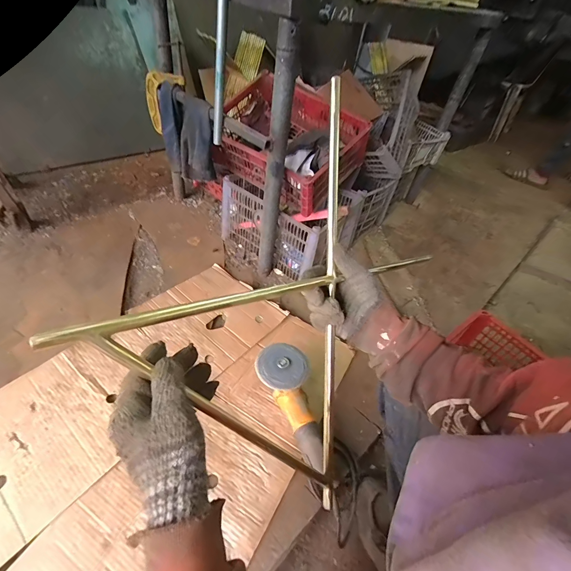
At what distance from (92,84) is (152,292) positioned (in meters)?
1.03

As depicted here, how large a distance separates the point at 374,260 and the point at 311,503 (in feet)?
2.78

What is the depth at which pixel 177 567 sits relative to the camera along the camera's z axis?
0.732ft

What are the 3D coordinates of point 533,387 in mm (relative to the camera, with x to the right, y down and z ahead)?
(273, 112, 334)

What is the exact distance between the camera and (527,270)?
1.24 metres

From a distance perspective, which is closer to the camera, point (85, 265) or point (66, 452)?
point (66, 452)

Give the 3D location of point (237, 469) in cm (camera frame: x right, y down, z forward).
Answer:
(-9.9, 37.9, 62.5)

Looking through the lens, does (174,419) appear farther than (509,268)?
No

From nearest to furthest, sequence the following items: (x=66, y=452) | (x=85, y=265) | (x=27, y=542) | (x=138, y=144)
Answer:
(x=27, y=542)
(x=66, y=452)
(x=85, y=265)
(x=138, y=144)

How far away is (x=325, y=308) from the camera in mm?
438

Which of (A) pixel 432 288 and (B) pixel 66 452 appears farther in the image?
(A) pixel 432 288

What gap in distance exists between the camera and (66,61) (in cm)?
122.8

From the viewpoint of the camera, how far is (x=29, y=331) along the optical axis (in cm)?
77.7

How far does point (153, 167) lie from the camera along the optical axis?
4.630ft

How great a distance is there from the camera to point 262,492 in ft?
1.97

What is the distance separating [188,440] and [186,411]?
2.5 cm

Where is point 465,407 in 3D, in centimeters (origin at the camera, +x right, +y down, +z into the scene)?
(22.8, 15.5, 38.6)

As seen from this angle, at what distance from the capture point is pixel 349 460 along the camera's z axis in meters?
0.66

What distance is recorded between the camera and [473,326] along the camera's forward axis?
30.72 inches

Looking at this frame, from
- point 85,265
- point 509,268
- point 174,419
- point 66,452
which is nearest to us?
point 174,419

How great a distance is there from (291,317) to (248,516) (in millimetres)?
496

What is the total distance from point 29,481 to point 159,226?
0.82 metres

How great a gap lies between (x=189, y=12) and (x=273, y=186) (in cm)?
131.8
